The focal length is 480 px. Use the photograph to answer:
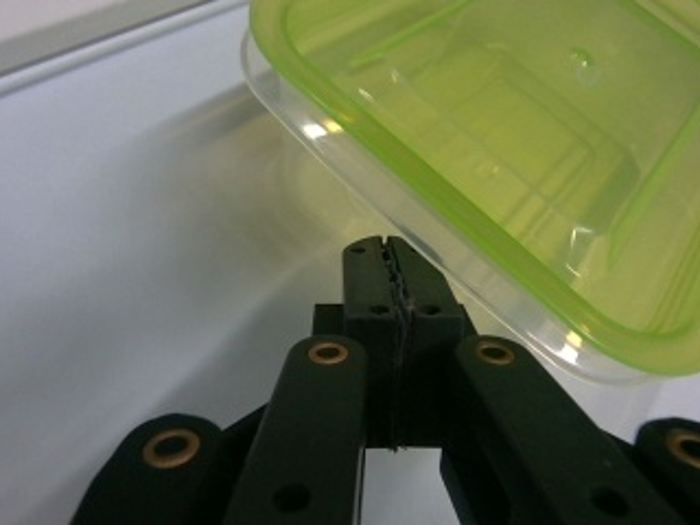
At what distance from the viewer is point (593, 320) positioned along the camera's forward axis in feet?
0.268

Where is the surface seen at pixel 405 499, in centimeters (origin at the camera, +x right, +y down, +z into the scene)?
(1.2, 5.2, 10.4)

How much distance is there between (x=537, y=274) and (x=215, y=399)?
7.1 centimetres

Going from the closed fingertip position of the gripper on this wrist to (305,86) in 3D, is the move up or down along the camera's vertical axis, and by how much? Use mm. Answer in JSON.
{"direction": "up", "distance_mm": 41}

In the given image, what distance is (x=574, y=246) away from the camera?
0.155 m

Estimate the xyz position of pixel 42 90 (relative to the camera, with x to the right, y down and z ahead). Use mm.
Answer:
(-85, -47, 128)

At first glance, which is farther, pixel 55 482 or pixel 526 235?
pixel 526 235

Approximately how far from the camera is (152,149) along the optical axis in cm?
12.9

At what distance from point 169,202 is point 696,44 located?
176 millimetres

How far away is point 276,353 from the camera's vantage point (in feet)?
0.367

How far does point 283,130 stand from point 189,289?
6.0cm

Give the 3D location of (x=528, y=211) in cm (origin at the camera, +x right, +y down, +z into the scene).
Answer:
(5.8, -1.7, 15.7)

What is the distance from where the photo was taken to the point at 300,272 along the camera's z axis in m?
0.124

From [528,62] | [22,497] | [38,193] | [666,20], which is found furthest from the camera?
[528,62]

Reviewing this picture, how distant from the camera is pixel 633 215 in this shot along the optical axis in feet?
0.549

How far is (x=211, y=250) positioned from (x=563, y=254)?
10.8 centimetres

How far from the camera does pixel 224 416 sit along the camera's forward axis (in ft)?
0.333

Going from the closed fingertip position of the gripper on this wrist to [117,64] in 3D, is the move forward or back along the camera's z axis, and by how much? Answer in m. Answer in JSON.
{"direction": "forward", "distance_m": 0.026}

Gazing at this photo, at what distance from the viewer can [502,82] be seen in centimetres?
18.3

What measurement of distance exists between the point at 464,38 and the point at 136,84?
123 mm

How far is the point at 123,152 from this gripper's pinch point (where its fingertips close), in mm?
78

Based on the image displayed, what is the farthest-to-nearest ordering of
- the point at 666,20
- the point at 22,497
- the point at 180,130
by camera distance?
the point at 666,20
the point at 180,130
the point at 22,497

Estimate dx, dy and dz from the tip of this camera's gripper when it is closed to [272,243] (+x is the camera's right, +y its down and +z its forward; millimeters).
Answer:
(-28, -12, 12)

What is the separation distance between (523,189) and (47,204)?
141 millimetres

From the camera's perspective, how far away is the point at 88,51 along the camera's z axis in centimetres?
13.4

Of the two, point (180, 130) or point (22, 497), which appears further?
point (180, 130)
